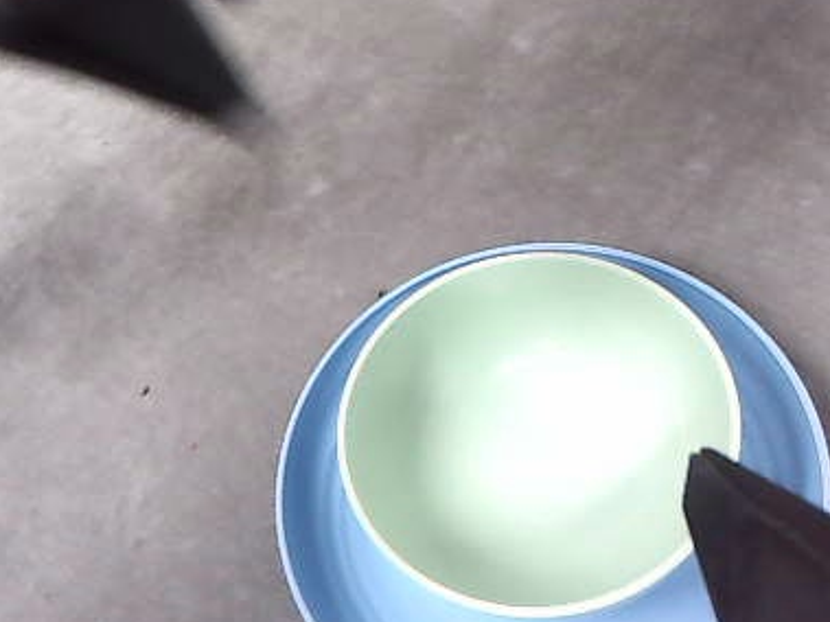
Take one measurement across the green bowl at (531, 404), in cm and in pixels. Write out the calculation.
Real span: about 13.3 cm
Opposite edges: (455, 599), (614, 265)
Span in pixels = sqrt((614 - 455)^2 + (599 - 265)^2) = 370 px
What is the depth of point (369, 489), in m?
0.361
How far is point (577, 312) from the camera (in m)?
0.380
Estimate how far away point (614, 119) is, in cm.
47.3
